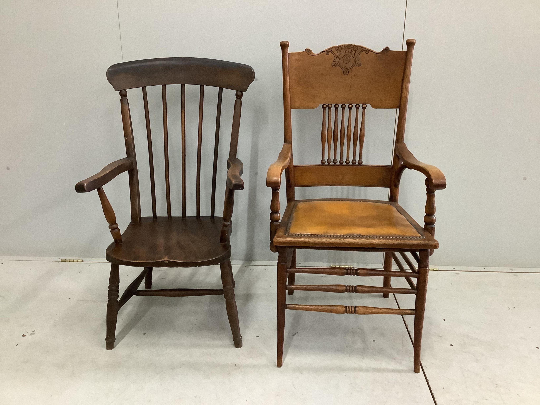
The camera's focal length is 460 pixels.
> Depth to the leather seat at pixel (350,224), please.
152.8 centimeters
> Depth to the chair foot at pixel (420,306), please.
149.8 centimeters
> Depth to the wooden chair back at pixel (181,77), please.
174.4 centimeters
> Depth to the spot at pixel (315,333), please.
174.2 centimeters
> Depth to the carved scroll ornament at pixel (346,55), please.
170.0 centimeters
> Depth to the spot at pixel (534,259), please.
212.6 centimeters
